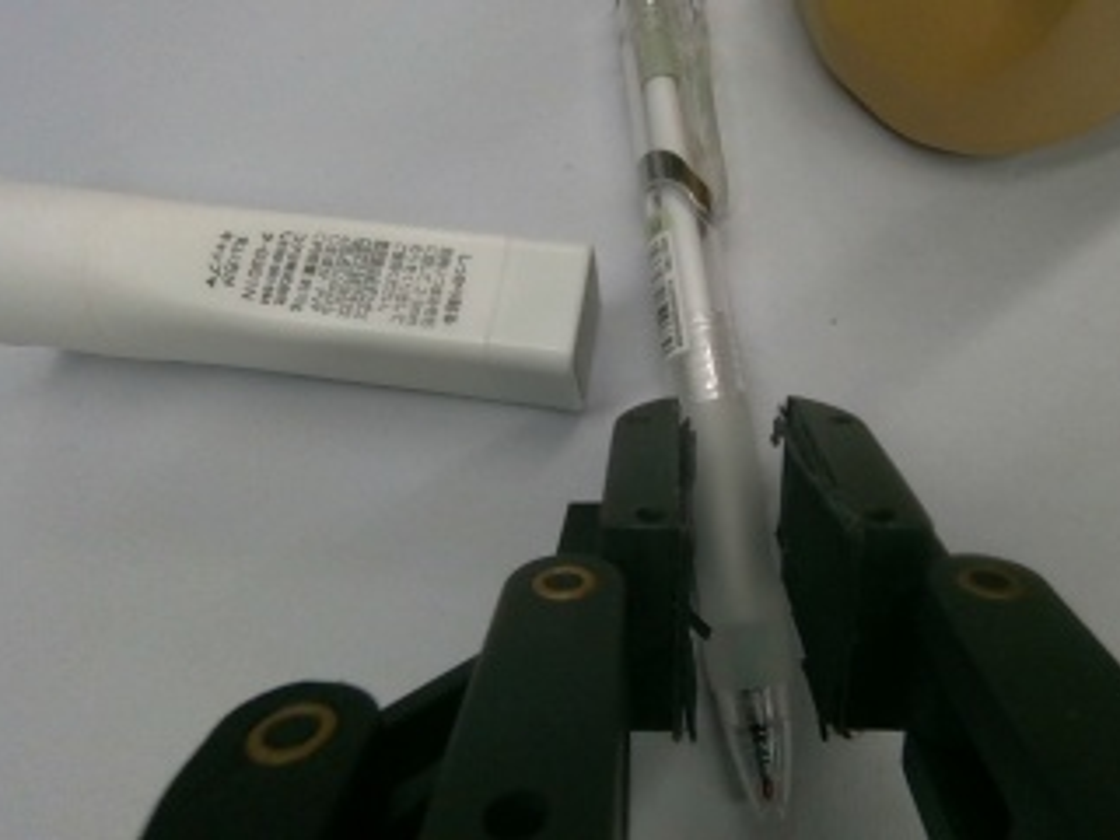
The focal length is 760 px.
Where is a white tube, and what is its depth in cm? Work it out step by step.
Pixel: (96, 271)
Edge pixels: (255, 366), (273, 213)
Span in pixels = √((273 - 255)² + (366 - 213)²) = 154 px
Real span ≈ 2.2 cm
Distance from the camera = focal length · real span / span in pixels = 760 · 2.2 / 154 = 10.9 cm
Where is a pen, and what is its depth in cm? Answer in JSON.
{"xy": [666, 61], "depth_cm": 13.1}
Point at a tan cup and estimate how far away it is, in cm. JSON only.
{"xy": [992, 78], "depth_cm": 10.9}
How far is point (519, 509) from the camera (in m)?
0.11
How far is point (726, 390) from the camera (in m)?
0.09
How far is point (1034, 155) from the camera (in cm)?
13.2
